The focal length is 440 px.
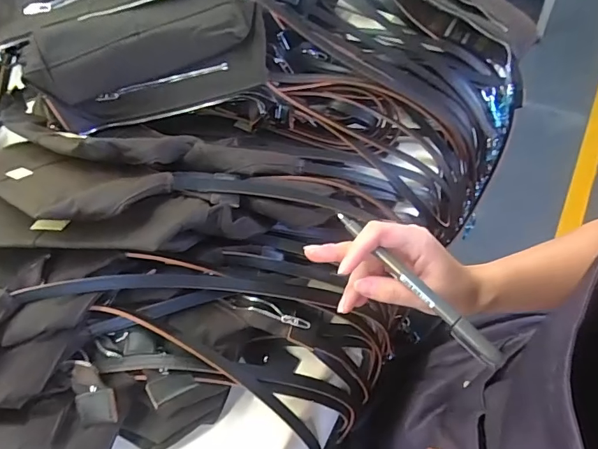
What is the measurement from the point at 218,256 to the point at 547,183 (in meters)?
2.09

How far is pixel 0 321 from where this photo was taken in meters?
0.35

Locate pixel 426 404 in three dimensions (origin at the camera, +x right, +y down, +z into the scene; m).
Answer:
(0.143, 0.202, 0.493)

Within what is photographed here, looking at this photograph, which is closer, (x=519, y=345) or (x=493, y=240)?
(x=519, y=345)

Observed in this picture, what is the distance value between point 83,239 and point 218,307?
0.13 meters

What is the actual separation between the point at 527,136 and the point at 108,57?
183.7 centimetres

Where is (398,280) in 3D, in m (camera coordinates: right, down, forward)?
(0.075, 0.042, 0.330)

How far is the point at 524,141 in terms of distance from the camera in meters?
1.88

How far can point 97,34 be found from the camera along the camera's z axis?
0.45 meters

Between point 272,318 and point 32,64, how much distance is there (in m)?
0.35

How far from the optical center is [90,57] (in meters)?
0.45

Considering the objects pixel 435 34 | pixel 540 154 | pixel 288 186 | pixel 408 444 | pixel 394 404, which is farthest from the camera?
pixel 540 154

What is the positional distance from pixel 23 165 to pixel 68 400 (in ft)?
0.73

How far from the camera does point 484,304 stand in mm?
364

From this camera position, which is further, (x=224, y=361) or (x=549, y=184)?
(x=549, y=184)

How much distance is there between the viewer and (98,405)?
0.35 metres

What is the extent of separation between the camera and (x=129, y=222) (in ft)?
1.22

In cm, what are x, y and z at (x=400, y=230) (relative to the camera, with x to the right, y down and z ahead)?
(7.6, 0.5, 33.1)

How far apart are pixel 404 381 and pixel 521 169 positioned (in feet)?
5.72

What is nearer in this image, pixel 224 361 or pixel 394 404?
pixel 224 361

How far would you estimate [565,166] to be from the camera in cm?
202.2

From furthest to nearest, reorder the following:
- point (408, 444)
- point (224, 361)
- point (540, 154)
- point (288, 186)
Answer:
point (540, 154)
point (408, 444)
point (288, 186)
point (224, 361)

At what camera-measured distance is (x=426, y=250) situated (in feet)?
1.10
